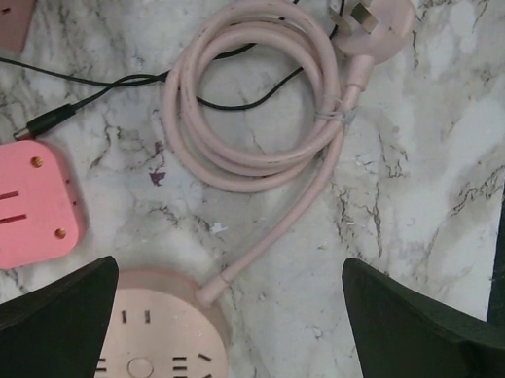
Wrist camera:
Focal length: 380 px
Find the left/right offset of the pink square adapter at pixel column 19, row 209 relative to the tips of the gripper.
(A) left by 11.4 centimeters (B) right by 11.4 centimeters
(A) left by 11.4 centimeters
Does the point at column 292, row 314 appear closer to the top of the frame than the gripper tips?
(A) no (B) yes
(A) no
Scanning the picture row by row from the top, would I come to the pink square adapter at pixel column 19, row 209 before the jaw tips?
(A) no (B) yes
(B) yes
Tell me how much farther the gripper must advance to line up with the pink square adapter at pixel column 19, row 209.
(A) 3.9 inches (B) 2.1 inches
(B) 2.1 inches
